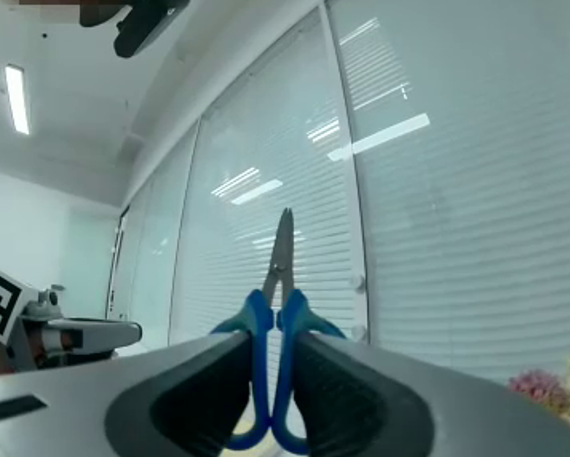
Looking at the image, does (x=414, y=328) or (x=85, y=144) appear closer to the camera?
(x=414, y=328)

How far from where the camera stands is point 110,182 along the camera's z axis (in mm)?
3601

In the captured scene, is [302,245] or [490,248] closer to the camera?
[490,248]

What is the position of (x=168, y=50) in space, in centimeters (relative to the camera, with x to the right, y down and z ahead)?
(-118.5, -180.9, 193.4)

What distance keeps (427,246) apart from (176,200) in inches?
58.80

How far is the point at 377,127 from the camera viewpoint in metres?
0.583

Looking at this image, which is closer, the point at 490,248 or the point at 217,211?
the point at 490,248

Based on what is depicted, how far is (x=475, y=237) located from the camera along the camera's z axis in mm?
386

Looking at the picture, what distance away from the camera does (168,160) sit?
1.957 metres

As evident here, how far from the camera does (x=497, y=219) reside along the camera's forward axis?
0.360 m

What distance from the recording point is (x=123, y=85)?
7.481 ft

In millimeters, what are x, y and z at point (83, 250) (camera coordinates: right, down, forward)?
(-3145, 380, 3101)

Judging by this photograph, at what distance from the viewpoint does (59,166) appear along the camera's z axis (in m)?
2.974

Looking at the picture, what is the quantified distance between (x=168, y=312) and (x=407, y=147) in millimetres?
1353

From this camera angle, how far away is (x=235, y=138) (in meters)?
1.123

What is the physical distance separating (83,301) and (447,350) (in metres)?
4.306

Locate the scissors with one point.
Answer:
(280, 353)

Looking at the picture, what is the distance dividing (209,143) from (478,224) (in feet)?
4.465
